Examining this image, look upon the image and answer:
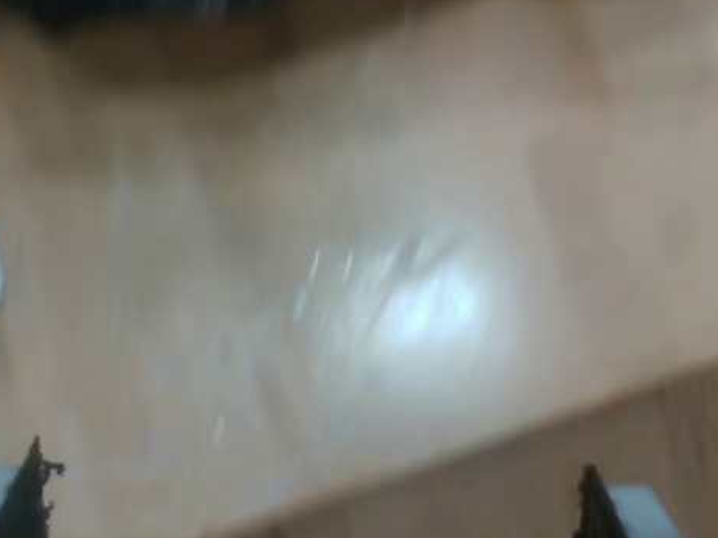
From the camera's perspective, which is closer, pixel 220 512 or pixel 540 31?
pixel 220 512

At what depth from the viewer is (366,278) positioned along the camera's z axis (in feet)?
1.268

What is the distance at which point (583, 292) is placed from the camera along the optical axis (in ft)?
1.286

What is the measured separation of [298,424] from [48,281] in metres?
0.116

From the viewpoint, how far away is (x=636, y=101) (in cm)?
40.1

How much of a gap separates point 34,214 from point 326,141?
123 mm

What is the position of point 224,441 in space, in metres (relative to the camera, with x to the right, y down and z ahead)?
(-0.053, 0.068, 0.372)

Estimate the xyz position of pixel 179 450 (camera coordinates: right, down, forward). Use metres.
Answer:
(-0.071, 0.071, 0.370)

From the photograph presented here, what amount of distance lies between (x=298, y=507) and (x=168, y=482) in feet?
0.170

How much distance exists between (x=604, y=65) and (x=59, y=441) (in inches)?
10.61

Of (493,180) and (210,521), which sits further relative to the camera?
(493,180)

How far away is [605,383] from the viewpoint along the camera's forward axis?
390mm

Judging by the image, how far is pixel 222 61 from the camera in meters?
0.392

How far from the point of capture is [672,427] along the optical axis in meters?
0.704

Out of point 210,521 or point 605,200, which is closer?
point 210,521

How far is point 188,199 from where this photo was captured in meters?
0.386

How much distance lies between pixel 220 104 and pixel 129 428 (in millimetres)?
137

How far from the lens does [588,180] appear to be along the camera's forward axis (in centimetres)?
39.7

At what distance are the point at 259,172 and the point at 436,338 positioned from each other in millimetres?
100

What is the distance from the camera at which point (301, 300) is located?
383 mm

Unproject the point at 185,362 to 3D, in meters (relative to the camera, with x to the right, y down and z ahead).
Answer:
(-0.069, 0.037, 0.376)
